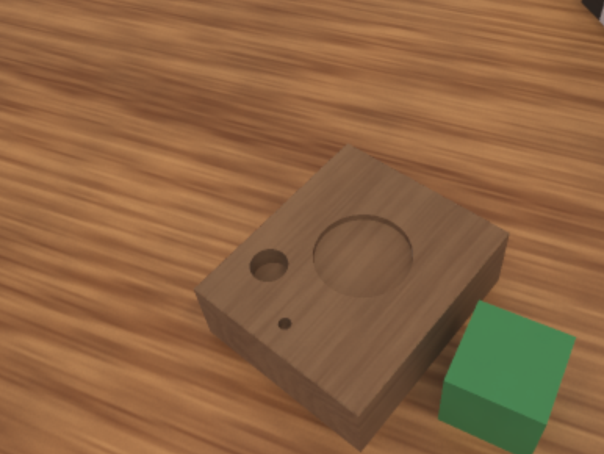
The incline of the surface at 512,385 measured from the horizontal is 0°.
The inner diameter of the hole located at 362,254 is 4 cm.
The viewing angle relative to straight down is 37°.
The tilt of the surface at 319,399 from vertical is 0°.
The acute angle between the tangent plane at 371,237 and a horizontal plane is 0°.
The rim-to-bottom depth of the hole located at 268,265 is 1 cm.
